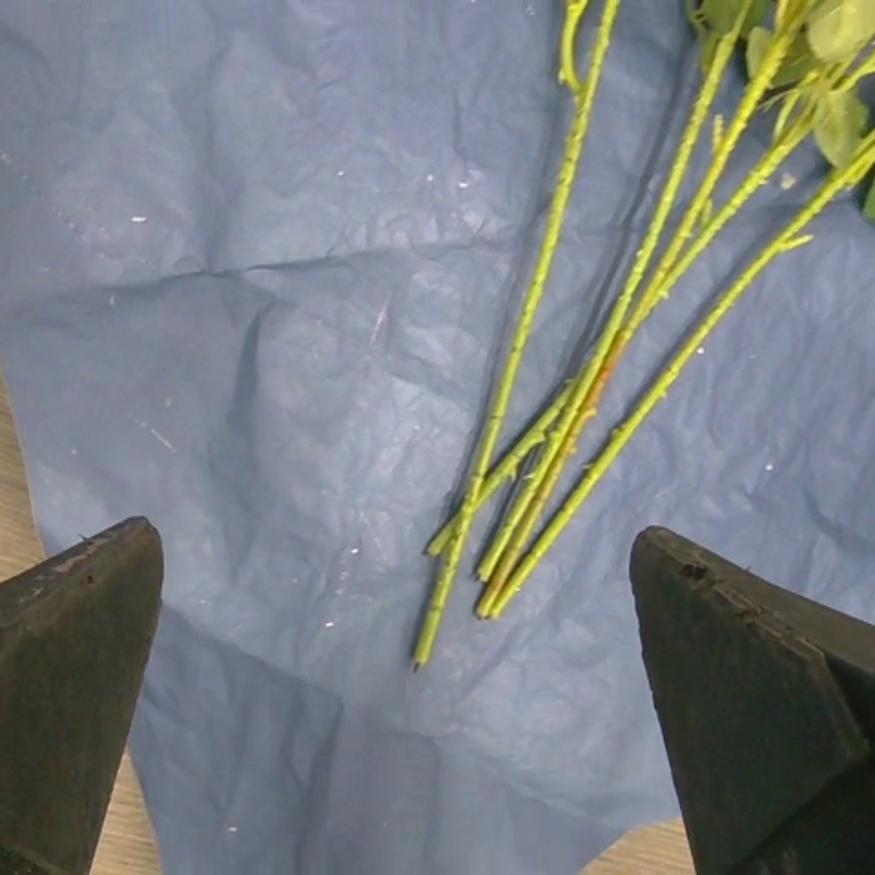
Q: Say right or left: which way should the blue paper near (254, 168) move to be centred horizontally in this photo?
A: right
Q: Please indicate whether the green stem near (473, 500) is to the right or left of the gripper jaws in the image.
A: right
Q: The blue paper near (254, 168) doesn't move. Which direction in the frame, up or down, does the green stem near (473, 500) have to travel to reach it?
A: up
